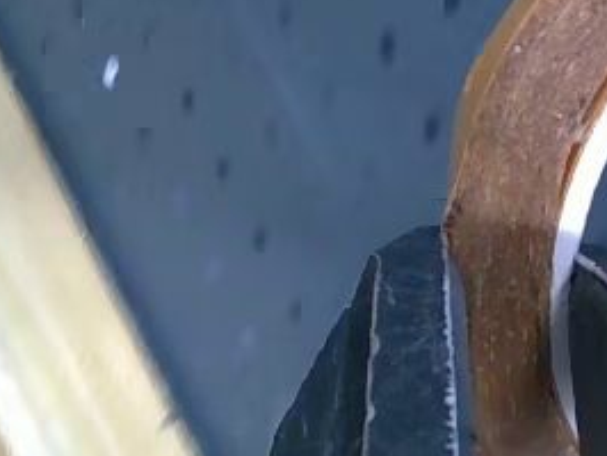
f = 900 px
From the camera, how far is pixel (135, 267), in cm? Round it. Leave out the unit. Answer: 30
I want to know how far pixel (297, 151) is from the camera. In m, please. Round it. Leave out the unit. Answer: 0.25
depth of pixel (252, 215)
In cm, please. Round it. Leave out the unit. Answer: 26
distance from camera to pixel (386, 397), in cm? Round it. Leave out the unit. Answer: 7
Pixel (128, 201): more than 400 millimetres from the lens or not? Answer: no
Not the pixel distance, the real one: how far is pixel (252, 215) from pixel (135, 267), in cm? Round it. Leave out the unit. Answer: 5
